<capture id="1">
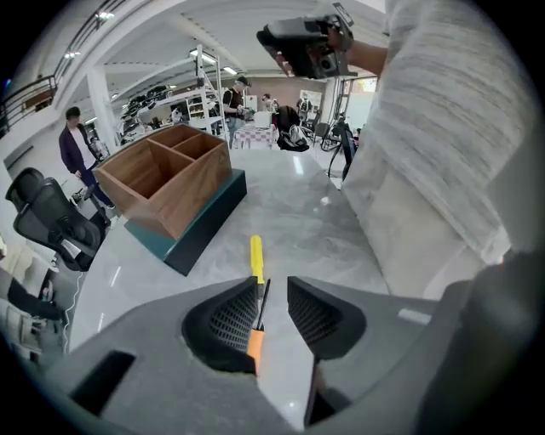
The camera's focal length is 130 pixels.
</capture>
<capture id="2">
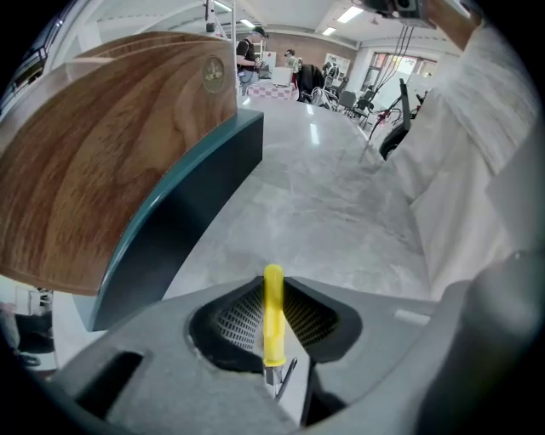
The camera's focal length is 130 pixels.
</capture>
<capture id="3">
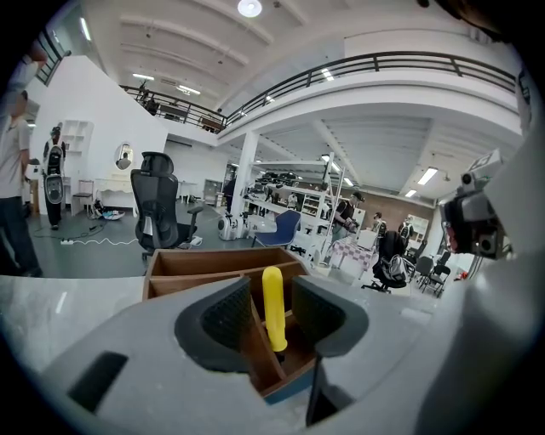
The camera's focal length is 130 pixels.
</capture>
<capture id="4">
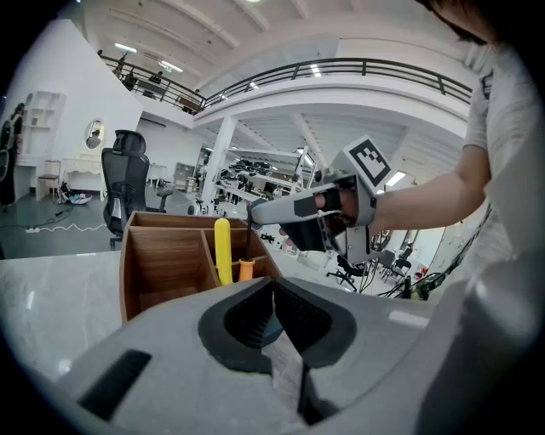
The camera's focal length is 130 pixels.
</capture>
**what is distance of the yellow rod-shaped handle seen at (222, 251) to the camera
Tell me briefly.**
About 136 millimetres from the camera.

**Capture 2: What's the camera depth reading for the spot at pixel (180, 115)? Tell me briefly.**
Around 60 millimetres.

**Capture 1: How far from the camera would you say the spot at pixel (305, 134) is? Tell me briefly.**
2267 millimetres.

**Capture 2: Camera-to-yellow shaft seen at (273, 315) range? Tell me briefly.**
Roughly 94 millimetres.

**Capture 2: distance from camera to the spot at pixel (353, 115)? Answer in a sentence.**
That's 2895 millimetres.

